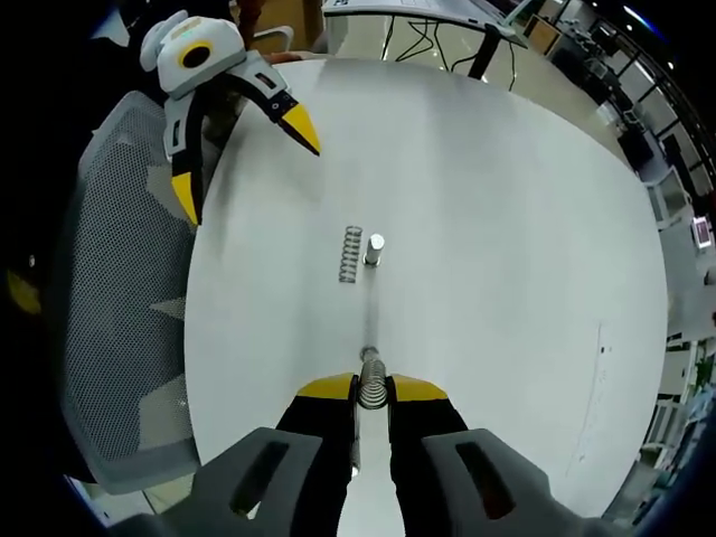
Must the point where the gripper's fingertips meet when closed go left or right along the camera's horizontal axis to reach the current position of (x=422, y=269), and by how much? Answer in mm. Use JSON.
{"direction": "right", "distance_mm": 50}

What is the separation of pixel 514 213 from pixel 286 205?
26.5 cm

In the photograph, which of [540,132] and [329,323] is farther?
[540,132]

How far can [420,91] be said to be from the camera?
279 mm

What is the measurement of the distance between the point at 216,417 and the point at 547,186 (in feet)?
1.731

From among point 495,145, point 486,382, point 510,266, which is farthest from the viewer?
point 495,145

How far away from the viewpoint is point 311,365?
203mm

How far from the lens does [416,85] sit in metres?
0.281

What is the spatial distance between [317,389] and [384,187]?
20.9 cm

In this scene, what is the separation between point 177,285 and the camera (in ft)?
0.735

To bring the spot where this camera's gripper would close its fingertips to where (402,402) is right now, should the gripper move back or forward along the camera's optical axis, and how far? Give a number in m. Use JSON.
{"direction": "back", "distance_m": 0.043}

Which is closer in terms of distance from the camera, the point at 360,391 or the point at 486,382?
the point at 360,391

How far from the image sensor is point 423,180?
24.4cm

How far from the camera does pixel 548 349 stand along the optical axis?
21.5 cm

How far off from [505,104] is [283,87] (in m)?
0.381

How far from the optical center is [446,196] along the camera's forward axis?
0.242 metres

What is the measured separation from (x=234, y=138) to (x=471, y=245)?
330 mm

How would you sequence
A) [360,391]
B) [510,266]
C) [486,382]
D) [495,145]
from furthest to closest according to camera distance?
[495,145]
[510,266]
[486,382]
[360,391]

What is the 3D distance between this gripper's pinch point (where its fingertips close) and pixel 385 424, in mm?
111

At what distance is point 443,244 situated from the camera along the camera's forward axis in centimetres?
23.1

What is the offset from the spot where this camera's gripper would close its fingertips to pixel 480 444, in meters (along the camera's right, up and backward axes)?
(0.028, 0.013, 0.077)

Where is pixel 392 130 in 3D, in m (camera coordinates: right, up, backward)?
(0.032, 0.178, -0.257)

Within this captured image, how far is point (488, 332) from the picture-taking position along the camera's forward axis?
216mm

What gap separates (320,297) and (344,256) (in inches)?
1.73

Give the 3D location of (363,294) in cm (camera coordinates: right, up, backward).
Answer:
(-0.3, -2.1, -21.8)

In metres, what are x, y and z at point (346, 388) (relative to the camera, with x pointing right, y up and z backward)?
(-0.009, -0.050, -0.092)
